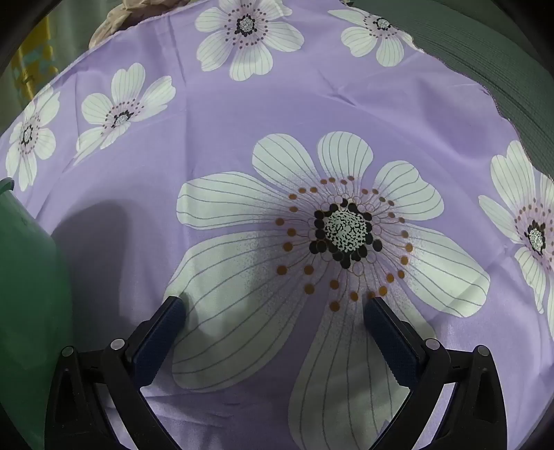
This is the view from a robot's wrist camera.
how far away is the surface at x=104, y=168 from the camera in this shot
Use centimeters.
20 cm from the camera.
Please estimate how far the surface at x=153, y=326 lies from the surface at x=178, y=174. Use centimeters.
It's about 14 cm.
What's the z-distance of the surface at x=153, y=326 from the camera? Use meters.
Around 0.08 m.
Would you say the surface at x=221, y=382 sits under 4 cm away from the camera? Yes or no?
No.
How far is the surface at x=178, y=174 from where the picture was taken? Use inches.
7 in, roughly.
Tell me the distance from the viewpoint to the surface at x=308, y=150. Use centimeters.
Maybe 19 cm.
